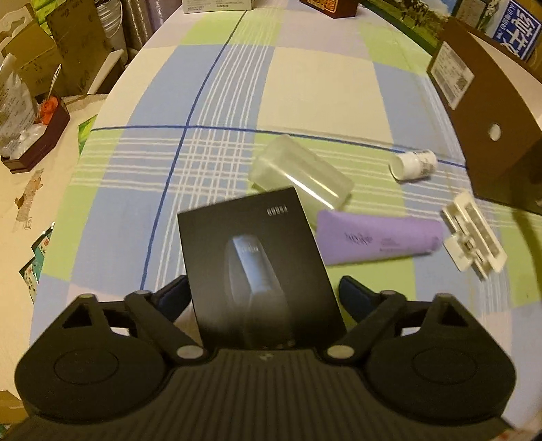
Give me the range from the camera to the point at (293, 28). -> Roughly 33.3 cm.
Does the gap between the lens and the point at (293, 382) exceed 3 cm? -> Yep.
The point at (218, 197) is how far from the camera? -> Roughly 21.1 cm.
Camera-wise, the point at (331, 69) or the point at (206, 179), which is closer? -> The point at (206, 179).
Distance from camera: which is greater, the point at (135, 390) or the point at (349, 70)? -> The point at (349, 70).
